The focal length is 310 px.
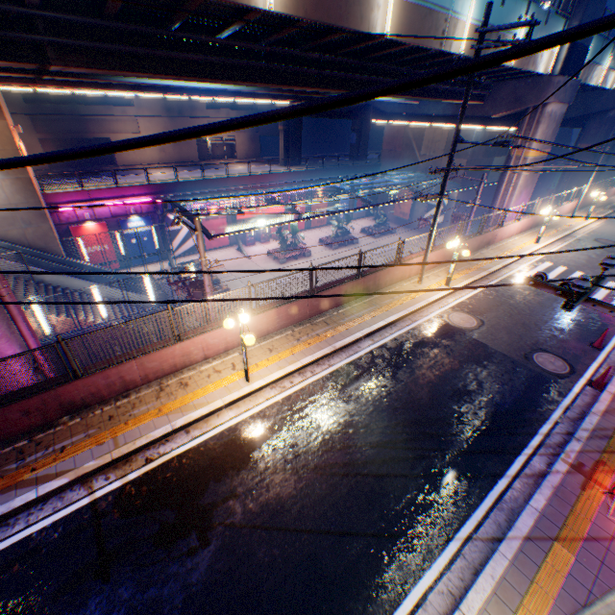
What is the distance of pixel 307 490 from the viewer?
22.5ft

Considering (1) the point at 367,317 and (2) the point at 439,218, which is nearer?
(1) the point at 367,317

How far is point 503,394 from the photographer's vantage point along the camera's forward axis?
945 centimetres

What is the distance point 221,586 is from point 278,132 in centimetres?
5932

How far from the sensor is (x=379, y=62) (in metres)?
15.6

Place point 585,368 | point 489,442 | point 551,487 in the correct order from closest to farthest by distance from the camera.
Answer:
point 551,487 < point 489,442 < point 585,368

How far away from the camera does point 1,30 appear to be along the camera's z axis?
8.02 m

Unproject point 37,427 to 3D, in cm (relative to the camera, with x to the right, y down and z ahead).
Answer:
(-676, 300, 771)

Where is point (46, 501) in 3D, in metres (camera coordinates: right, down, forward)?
(-5.52, 4.10, 6.51)

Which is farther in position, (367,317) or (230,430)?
(367,317)

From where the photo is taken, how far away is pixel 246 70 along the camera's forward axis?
12141 mm

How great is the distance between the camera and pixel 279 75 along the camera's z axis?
12961 millimetres

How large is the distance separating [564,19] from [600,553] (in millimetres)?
26063

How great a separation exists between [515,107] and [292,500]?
26.7 m

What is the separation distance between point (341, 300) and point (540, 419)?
7.52m

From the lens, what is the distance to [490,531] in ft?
20.6

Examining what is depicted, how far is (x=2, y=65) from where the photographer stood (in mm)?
9281

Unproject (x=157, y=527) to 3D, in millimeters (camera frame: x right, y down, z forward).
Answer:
(-3026, 4418, 6188)

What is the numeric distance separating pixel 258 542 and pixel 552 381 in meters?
9.97

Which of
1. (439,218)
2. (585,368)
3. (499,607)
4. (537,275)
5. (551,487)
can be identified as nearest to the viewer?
(537,275)

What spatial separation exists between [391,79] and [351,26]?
6926 mm

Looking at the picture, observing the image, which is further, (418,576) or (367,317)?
(367,317)

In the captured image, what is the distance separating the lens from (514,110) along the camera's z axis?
68.1ft
